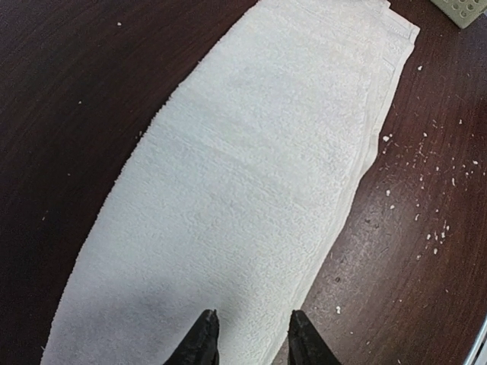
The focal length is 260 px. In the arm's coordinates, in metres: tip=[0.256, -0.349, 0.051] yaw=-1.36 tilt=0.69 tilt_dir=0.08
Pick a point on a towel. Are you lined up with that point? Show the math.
Towel: pixel (222, 216)
Spot straight below the gripper: (244, 304)
Gap right in the picture ≈ -0.013 m
Gap up in the picture ≈ 0.049 m
Picture right, in the arm's axes = (cos(yaw), sin(yaw)) = (cos(-1.36), sin(-1.36)) = (0.209, -0.978)
Picture up, in the arm's axes = (-sin(yaw), cos(yaw)) = (0.978, 0.209)
Move = gap right × picture right + gap up × picture up = -0.013 × (0.209, -0.978) + 0.049 × (0.978, 0.209) = (0.045, 0.023) m
Target = tip + move = (0.256, -0.349) + (0.045, 0.023) = (0.301, -0.326) m
Distance to move = √(0.045² + 0.023²) = 0.051 m
Lined up (within 0.02 m)? 0.051 ≥ 0.02, so no
